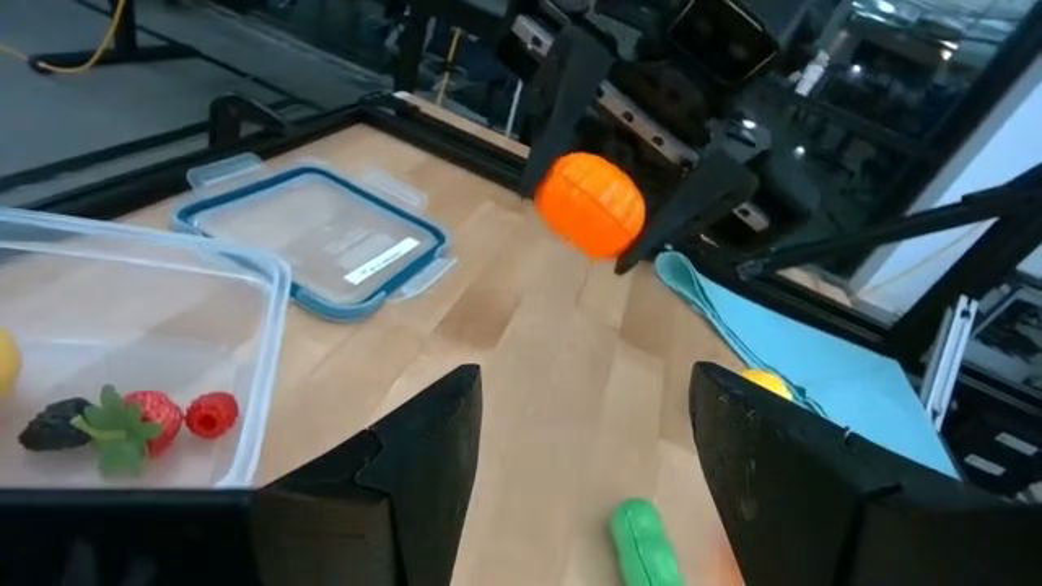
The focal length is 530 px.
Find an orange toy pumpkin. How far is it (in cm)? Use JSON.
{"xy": [588, 194], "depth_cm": 22.2}
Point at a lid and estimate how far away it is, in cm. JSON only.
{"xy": [355, 241], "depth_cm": 44.5}
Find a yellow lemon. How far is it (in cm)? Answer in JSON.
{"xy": [8, 347], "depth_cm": 24.0}
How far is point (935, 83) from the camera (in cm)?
287.5
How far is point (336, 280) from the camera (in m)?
0.398
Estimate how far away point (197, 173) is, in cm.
43.1
